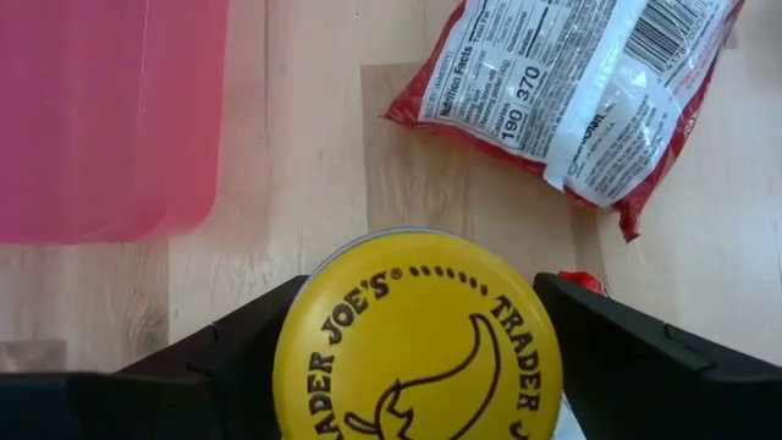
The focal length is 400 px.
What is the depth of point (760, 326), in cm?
17.1
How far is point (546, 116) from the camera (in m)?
0.145
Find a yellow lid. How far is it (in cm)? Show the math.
Position in the image: (417, 358)
Edges: (281, 334), (554, 334)
Size in pixels = 554 − 281 = 273 px
Actual size ≈ 5.0 cm
Depth = focal length × actual size ÷ size in pixels = 400 × 5.0 ÷ 273 = 7.3 cm
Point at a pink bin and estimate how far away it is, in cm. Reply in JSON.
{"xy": [113, 61], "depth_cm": 18.1}
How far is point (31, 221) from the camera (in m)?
0.172
